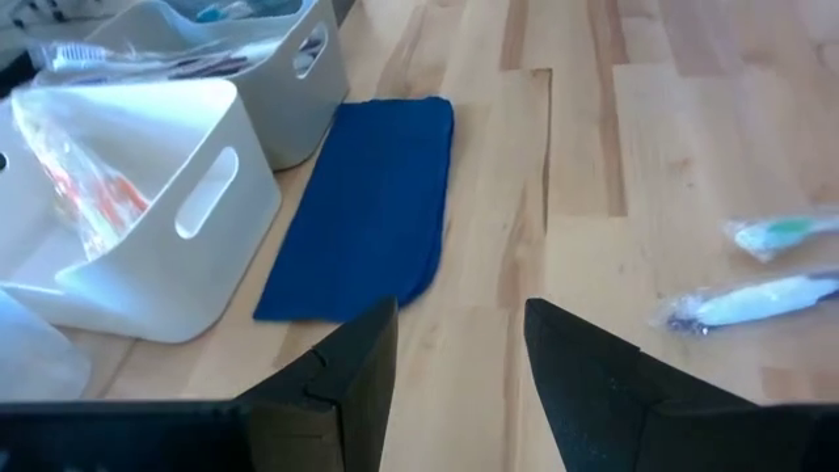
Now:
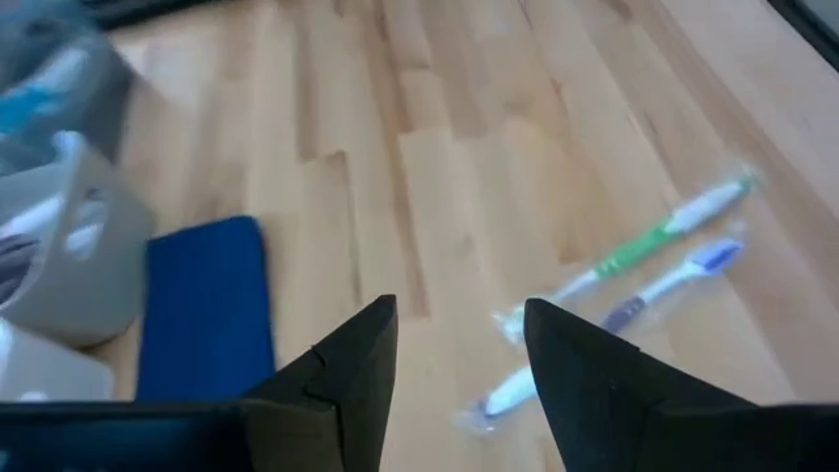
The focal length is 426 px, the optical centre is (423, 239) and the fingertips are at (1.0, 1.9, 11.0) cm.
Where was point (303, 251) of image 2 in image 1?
[492, 137]
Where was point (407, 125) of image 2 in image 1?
[623, 58]
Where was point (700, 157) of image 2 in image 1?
out of view
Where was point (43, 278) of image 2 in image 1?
[267, 74]
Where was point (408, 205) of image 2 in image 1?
[616, 121]
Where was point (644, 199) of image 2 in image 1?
out of view
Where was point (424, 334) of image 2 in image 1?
[618, 234]
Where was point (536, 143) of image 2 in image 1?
[782, 93]
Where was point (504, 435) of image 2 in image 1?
[717, 351]
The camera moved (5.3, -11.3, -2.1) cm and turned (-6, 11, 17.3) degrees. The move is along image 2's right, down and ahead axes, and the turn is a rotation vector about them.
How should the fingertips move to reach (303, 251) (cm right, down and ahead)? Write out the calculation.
Match in image 1: (492, 137)
Lens distortion: small
Without the rotation = (492, 137) rotated by (6, -11, -17.3) degrees = (371, 86)
Shift in y = 86 - 251 = -165 px
Pixels from centre = 86 - 239 = -153 px
Depth = (focal length × move down - pixels from centre × move ahead) / shift = (426 × (-11.3) - (-153) × (-2.1)) / (-165) = (-4813.8 - 321.3) / (-165) = -5135.1 / (-165) = 31.1 cm
Right of the camera = (x - centre x) × depth / focal length = (303 - 423) × 31.1 / 426 = -8.8 cm
Down from the camera = (y - centre y) × depth / focal length = (251 - 239) × 31.1 / 426 = 0.9 cm
From the fingertips = (right, down, depth) - fingertips = (-8.8, 0.9, 31.1) - (1.0, 1.9, 11.0) = (-9.8, -1.0, 20.1) cm
Would the fingertips close on that exact spot? no
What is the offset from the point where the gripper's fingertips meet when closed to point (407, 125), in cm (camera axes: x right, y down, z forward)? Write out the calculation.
Match in image 1: (623, 58)
Lens distortion: small
Without the rotation = (623, 58) rotated by (6, -11, -17.3) degrees = (472, -25)
Shift in y = -25 - 125 = -150 px
Pixels from centre = -25 - 239 = -264 px
Depth = (focal length × move down - pixels from centre × move ahead) / shift = (426 × (-11.3) - (-264) × (-2.1)) / (-150) = (-4813.8 - 554.4) / (-150) = -5368.2 / (-150) = 35.8 cm
Right of the camera = (x - centre x) × depth / focal length = (407 - 423) × 35.8 / 426 = -1.3 cm
Down from the camera = (y - centre y) × depth / focal length = (125 - 239) × 35.8 / 426 = -9.6 cm
From the fingertips = (right, down, depth) - fingertips = (-1.3, -9.6, 35.8) - (1.0, 1.9, 11.0) = (-2.3, -11.5, 24.8) cm
Would the fingertips close on that exact spot? no
